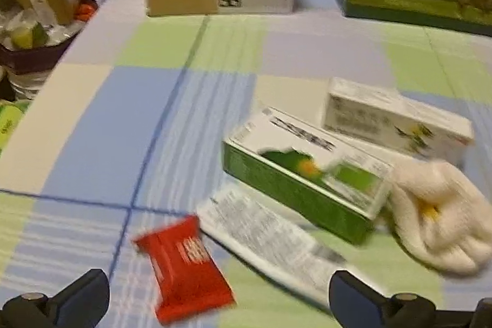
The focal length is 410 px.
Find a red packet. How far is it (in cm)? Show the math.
Location: (185, 267)
Endpoints: (169, 224), (198, 315)
Apparent size = sqrt((198 - 169)^2 + (315 - 224)^2) = 96 px
Real size ≈ 5.8 cm
Distance from the camera = focal length * real size / apparent size = 410 * 5.8 / 96 = 24.8 cm
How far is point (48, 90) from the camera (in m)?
0.369
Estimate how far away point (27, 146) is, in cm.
31.8
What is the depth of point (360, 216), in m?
0.239
